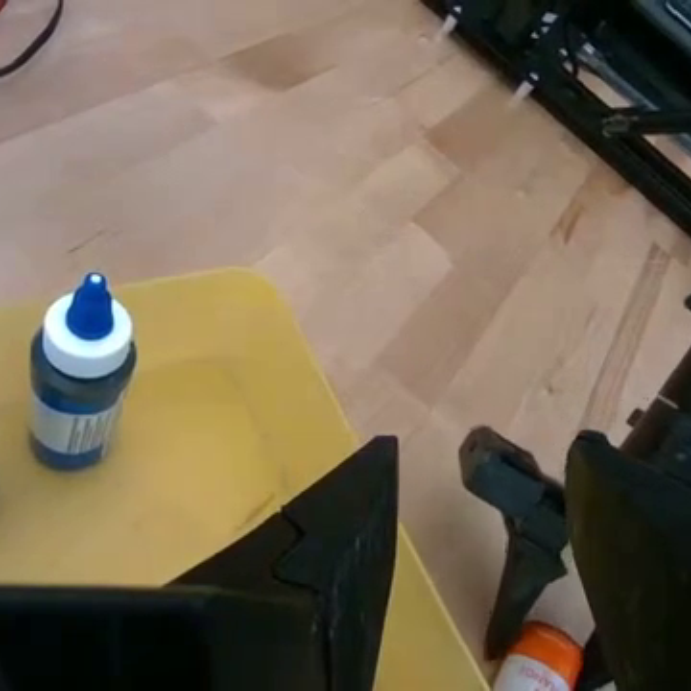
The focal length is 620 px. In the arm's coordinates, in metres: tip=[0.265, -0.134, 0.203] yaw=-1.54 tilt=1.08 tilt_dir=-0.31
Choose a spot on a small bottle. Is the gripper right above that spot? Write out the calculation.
Small bottle: at (85, 336)
Where the gripper would land: (160, 657)
Error right in the image ≈ -0.067 m
Error up in the image ≈ 0.076 m
Image right, in the arm's axes = (cos(yaw), sin(yaw)) = (cos(-1.54), sin(-1.54)) = (0.031, -1.000)
Image up, in the arm's axes = (-sin(yaw), cos(yaw)) = (1.000, 0.031)
Move = error right × image right + error up × image up = -0.067 × (0.031, -1.000) + 0.076 × (1.000, 0.031) = (0.074, 0.069) m
New position = tip + move = (0.265, -0.134) + (0.074, 0.069) = (0.339, -0.065) m
Length of the move = √(0.074² + 0.069²) = 0.101 m
Lined up (within 0.02 m)? 0.101 ≥ 0.02, so no
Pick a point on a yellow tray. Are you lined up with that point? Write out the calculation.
Yellow tray: at (235, 432)
Where the gripper would land: (160, 657)
Error right in the image ≈ 0.012 m
Error up in the image ≈ 0.107 m
Image right, in the arm's axes = (cos(yaw), sin(yaw)) = (cos(-1.54), sin(-1.54)) = (0.031, -1.000)
Image up, in the arm's axes = (-sin(yaw), cos(yaw)) = (1.000, 0.031)
Move = error right × image right + error up × image up = 0.012 × (0.031, -1.000) + 0.107 × (1.000, 0.031) = (0.107, -0.009) m
New position = tip + move = (0.265, -0.134) + (0.107, -0.009) = (0.372, -0.143) m
Length of the move = √(0.107² + (-0.009)²) = 0.107 m
Lined up (within 0.02 m)? 0.107 ≥ 0.02, so no
